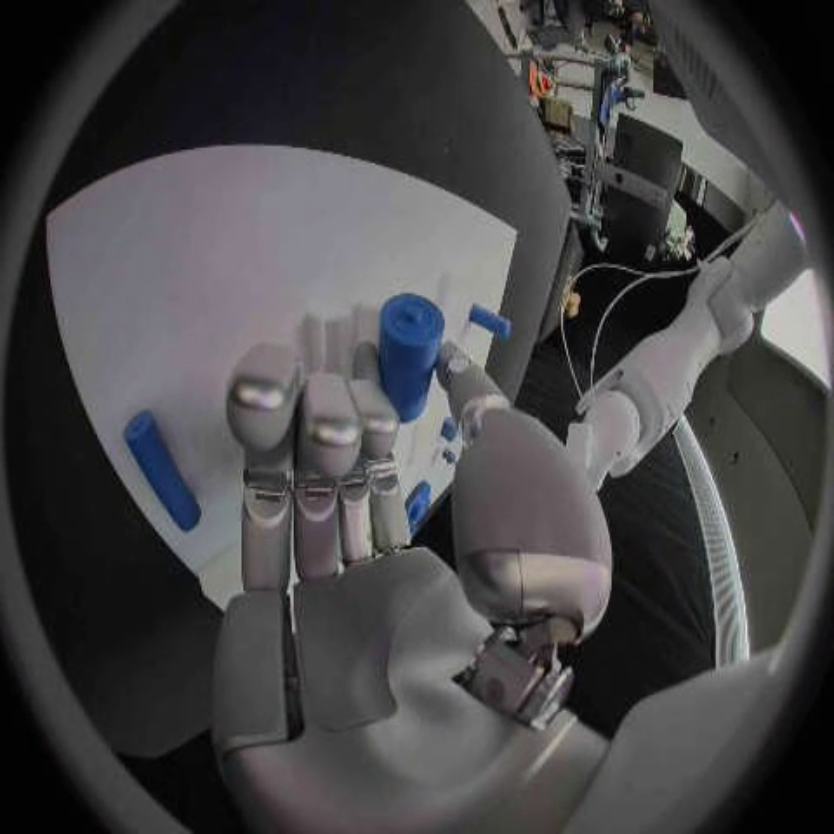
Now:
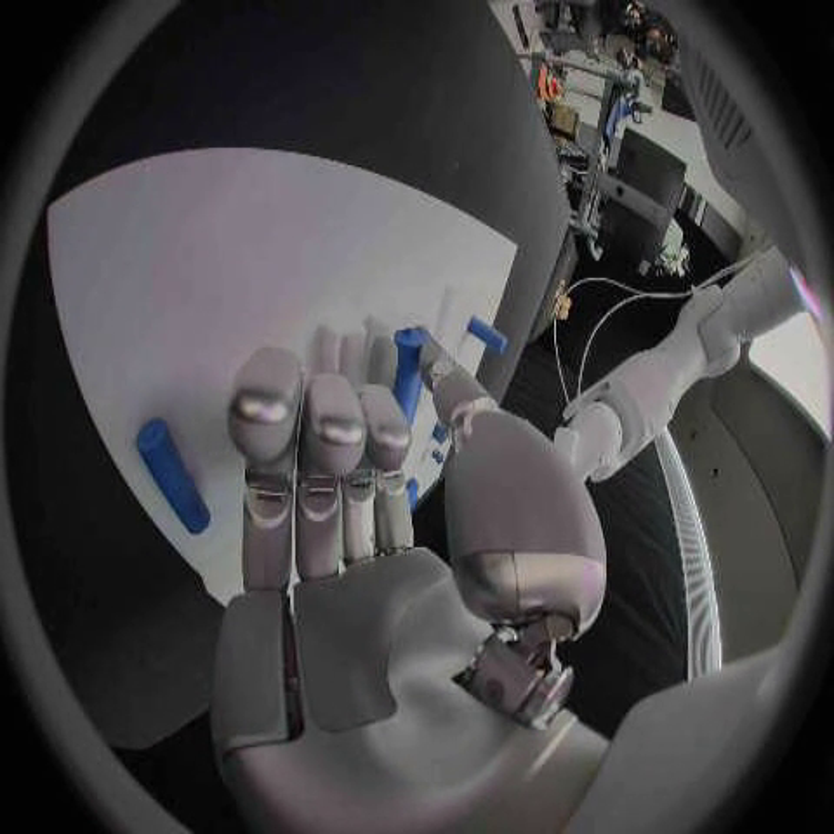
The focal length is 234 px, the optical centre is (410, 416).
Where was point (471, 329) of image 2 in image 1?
[473, 317]
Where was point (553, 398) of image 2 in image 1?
[567, 398]
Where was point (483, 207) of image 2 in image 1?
[478, 192]
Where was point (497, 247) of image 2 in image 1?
[497, 233]
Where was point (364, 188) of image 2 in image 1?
[348, 173]
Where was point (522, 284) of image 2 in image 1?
[526, 275]
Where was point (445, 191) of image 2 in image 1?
[435, 175]
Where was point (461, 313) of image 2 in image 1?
[461, 301]
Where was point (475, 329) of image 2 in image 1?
[477, 317]
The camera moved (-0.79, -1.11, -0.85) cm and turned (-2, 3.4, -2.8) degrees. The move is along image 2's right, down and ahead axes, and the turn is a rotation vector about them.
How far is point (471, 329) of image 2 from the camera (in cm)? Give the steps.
In image 1: (473, 317)
Lens distortion: too large to triangulate
Depth by eye ≈ 23.4 cm
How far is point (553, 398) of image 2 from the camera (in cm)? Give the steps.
In image 1: (567, 398)
Lens distortion: too large to triangulate
Depth by eye ≈ 192.5 cm
